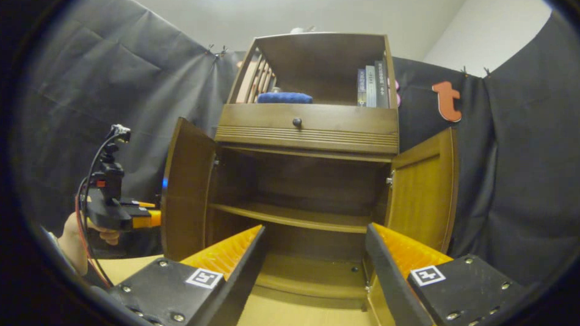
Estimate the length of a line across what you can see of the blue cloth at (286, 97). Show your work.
Physical size: about 17.5 cm
Opposite edges: (258, 97), (312, 98)
Size in the image = sqrt((312 - 258)^2 + (98 - 97)^2) = 54 px
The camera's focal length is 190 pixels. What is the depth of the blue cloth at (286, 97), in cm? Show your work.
Distance = focal length * physical size / size in the image = 190 * 17.5 / 54 = 61.6 cm
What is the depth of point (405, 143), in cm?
87.0
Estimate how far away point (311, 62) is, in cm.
88.0
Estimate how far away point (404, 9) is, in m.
1.588
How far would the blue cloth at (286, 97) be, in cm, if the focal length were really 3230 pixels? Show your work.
Distance = focal length * physical size / size in the image = 3230 * 17.5 / 54 = 1046.8 cm
